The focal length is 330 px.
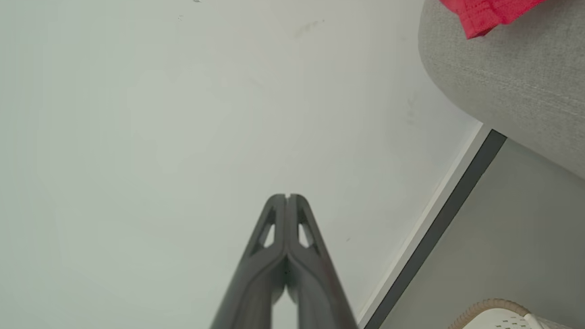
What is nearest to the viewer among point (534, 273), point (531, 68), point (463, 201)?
point (531, 68)

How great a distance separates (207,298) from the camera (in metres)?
0.713

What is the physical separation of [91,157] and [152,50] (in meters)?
0.218

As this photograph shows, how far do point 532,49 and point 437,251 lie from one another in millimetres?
578

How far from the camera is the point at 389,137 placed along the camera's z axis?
607mm

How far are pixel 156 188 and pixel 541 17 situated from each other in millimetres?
581

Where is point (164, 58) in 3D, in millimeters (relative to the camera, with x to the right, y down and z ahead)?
(-200, -164, 512)

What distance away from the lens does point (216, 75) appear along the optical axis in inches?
20.87

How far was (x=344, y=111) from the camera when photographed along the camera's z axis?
57.7cm

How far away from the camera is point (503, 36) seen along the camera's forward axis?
0.819ft

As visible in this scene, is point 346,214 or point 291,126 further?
point 346,214

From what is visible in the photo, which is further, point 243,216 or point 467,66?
point 243,216

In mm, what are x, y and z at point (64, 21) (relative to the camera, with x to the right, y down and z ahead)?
(-333, -209, 472)

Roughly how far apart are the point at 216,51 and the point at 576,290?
632 mm

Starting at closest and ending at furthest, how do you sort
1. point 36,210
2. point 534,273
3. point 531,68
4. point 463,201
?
point 531,68
point 534,273
point 36,210
point 463,201

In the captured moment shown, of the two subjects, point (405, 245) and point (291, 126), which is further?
point (405, 245)

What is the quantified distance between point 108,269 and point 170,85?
410 mm

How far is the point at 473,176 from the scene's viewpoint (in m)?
0.651

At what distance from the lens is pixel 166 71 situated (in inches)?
20.45

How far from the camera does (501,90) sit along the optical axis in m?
0.264

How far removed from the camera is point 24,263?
62.6 cm

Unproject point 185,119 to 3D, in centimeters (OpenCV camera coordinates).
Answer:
(-18.3, -7.6, 55.2)

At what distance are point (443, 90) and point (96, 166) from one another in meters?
0.560
